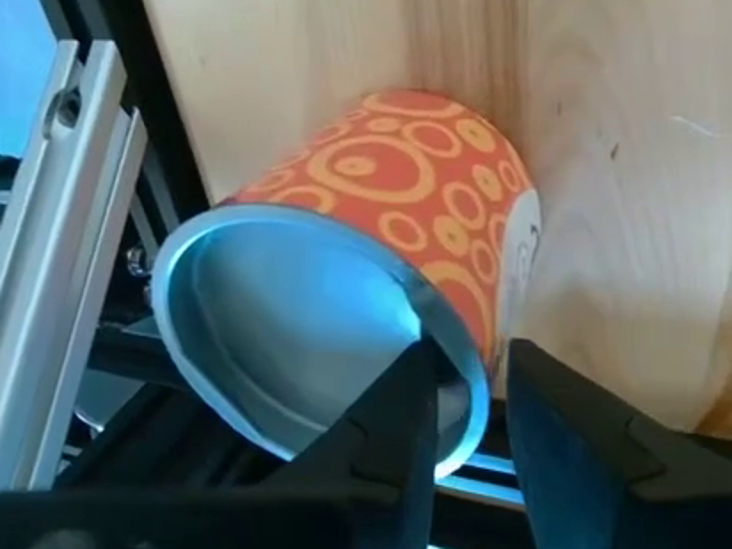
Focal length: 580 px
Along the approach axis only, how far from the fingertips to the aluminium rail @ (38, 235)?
It's 4cm.

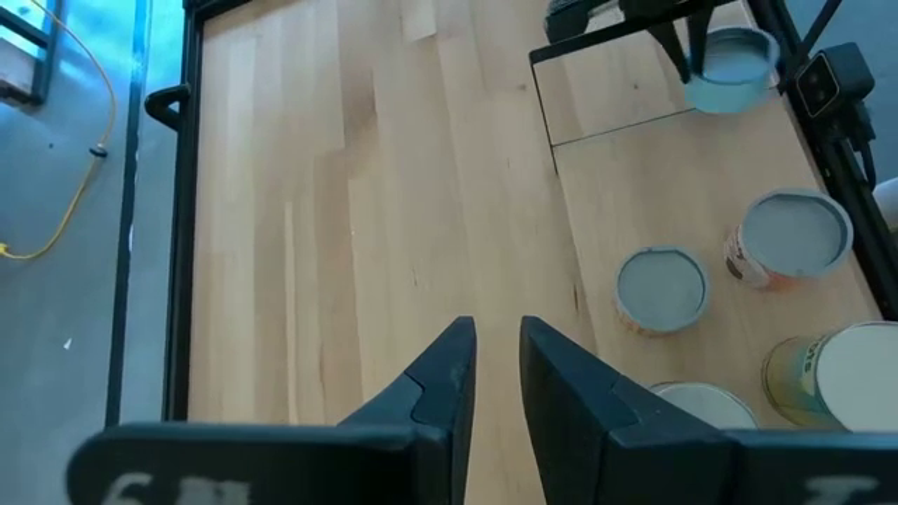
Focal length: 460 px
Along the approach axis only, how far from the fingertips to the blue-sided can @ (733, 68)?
It's 29cm.

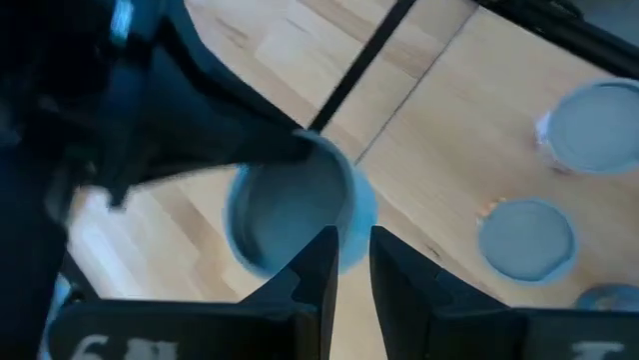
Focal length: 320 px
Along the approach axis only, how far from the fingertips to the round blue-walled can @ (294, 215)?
It's 4cm.

